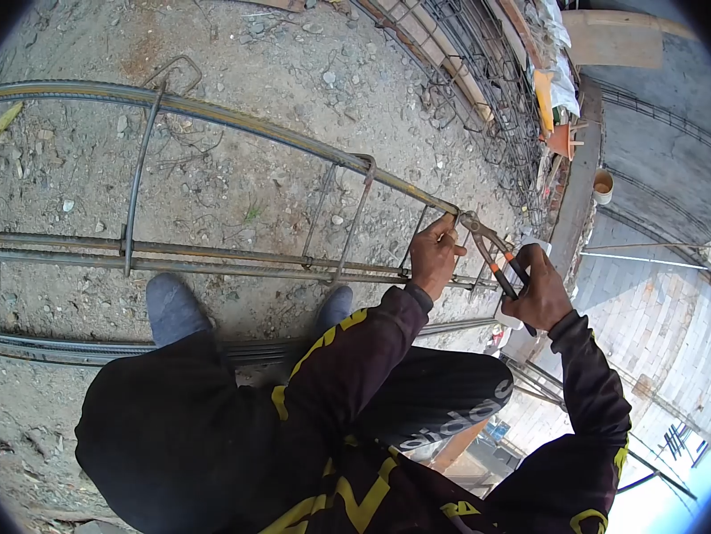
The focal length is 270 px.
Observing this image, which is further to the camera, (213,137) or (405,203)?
(405,203)

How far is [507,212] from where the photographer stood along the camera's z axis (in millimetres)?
1241

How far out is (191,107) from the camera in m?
0.145

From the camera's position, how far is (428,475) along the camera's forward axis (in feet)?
0.656

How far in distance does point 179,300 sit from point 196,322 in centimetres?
5.0

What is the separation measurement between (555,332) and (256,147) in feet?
1.824

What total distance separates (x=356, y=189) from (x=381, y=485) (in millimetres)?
563

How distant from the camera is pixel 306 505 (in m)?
0.139

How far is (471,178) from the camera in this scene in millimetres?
920

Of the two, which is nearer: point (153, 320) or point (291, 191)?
point (153, 320)

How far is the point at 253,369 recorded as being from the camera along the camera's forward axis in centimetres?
56.0

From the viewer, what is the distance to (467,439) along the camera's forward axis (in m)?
2.174

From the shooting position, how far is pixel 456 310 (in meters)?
1.209

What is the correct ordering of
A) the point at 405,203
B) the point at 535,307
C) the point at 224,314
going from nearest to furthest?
the point at 535,307 < the point at 224,314 < the point at 405,203

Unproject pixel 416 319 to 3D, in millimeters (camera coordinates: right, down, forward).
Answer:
(79, 68, 343)

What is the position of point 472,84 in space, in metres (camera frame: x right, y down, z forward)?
(0.344, -0.541, 0.621)

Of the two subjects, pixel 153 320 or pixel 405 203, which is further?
pixel 405 203

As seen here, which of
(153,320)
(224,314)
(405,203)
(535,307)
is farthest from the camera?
(405,203)

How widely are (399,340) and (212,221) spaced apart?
1.153ft

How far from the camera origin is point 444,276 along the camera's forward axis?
0.363 meters

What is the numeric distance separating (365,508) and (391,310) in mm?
234

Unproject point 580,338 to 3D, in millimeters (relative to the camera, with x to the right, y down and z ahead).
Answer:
(294, 90, 257)

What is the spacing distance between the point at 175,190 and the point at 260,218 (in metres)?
0.169
